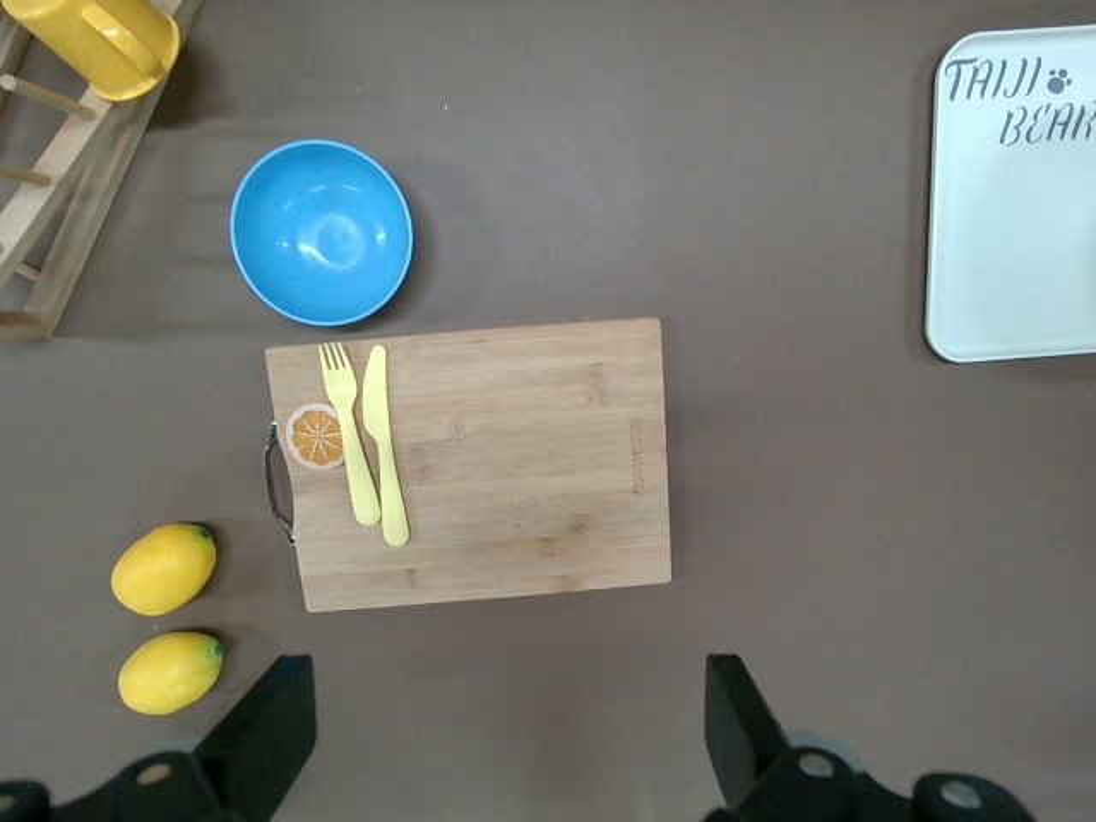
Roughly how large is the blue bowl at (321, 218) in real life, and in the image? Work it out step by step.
Real size ≈ 13.5 cm
Opposite edges: (321, 141), (321, 324)
Size in pixels = 324 - 141 = 183 px
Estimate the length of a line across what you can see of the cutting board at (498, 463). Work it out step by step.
Real size ≈ 32.4 cm
Opposite edges: (289, 477), (665, 453)
Size in pixels = √((665 - 289)² + (477 - 453)²) = 377 px
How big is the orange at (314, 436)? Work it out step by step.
Real size ≈ 5.5 cm
Opposite edges: (311, 403), (317, 467)
Size in pixels = √((317 - 311)² + (467 - 403)²) = 64 px
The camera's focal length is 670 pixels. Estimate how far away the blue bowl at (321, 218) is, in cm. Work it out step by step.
Depth = focal length · real size / size in pixels = 670 · 13.5 / 183 = 49.4 cm
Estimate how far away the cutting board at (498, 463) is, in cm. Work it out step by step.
Depth = focal length · real size / size in pixels = 670 · 32.4 / 377 = 57.6 cm
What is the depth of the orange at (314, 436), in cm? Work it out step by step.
Depth = focal length · real size / size in pixels = 670 · 5.5 / 64 = 57.6 cm
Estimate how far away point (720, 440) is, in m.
0.59
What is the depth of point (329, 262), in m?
0.54
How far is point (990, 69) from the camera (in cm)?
53.7
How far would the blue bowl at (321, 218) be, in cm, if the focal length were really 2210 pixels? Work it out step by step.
Depth = focal length · real size / size in pixels = 2210 · 13.5 / 183 = 163.0 cm
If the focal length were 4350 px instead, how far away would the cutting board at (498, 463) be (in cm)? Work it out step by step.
Depth = focal length · real size / size in pixels = 4350 · 32.4 / 377 = 373.8 cm
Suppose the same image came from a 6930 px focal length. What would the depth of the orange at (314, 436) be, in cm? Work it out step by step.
Depth = focal length · real size / size in pixels = 6930 · 5.5 / 64 = 595.5 cm
